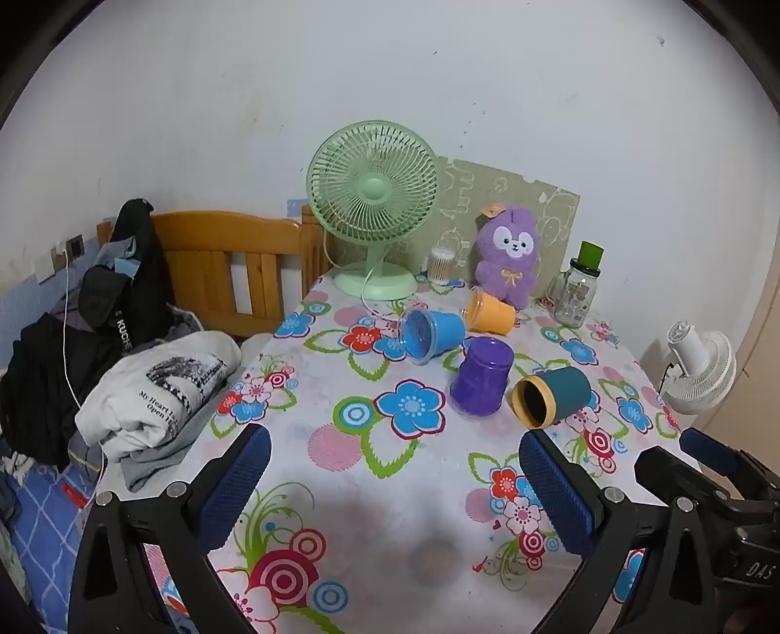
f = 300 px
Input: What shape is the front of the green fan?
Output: The front of the green fan is round.
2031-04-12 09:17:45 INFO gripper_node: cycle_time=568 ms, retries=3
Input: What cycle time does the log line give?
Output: 568 ms
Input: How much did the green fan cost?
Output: The photo can't tell me that.
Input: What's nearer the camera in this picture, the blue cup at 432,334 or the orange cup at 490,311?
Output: the blue cup
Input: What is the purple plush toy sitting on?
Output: It is sitting on the table with the flowery cover.
